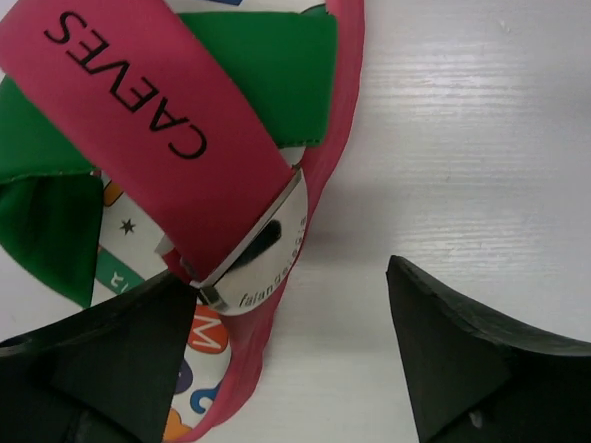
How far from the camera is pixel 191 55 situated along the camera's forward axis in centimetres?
10.2

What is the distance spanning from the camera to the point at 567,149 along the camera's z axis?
0.174 metres

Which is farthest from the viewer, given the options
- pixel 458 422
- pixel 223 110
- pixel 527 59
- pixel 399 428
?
pixel 399 428

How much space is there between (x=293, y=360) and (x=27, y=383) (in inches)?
6.58

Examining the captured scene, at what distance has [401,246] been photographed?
193 millimetres

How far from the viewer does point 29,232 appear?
136mm

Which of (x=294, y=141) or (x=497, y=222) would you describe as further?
(x=497, y=222)

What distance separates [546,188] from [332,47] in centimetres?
12.3

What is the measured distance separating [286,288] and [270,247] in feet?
0.270

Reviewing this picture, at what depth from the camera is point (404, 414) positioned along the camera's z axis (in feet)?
0.712

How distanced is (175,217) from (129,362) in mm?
37

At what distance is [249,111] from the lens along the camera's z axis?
0.359ft

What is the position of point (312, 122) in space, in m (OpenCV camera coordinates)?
(0.006, -0.032, 0.128)

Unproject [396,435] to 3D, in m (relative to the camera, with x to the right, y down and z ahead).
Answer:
(0.057, 0.121, 0.221)

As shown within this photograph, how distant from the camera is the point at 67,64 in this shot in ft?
0.322

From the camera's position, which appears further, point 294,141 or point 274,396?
point 274,396

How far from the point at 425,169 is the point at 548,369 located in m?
0.142

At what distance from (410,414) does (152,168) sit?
0.639 feet

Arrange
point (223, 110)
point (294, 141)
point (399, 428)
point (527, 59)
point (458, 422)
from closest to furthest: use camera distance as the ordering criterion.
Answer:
point (458, 422), point (223, 110), point (294, 141), point (527, 59), point (399, 428)

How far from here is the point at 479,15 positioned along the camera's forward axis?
0.537 ft

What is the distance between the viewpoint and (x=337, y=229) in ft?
0.635

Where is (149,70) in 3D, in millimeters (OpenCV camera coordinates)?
(-37, -39, 101)
